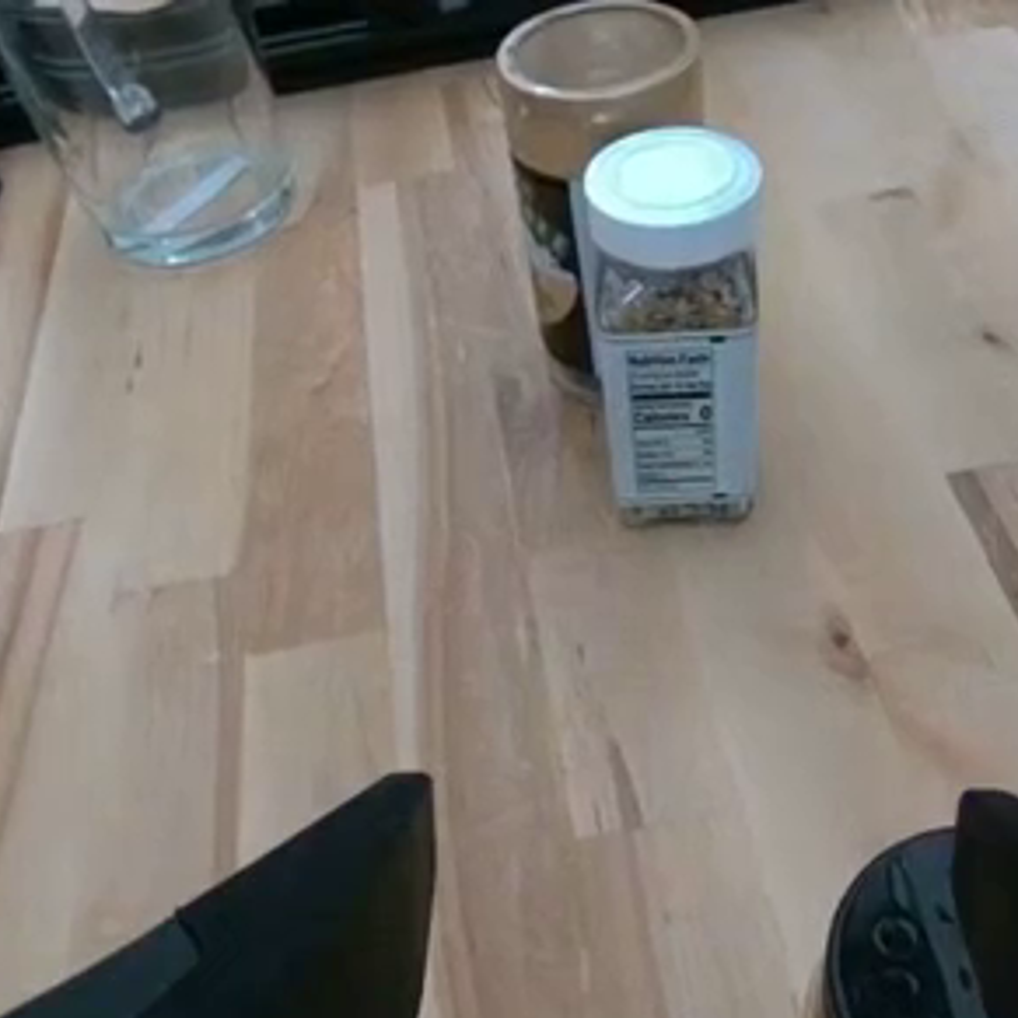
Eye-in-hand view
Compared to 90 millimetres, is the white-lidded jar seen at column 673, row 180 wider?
no
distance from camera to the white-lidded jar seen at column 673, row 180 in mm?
279
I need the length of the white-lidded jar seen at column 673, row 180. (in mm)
109
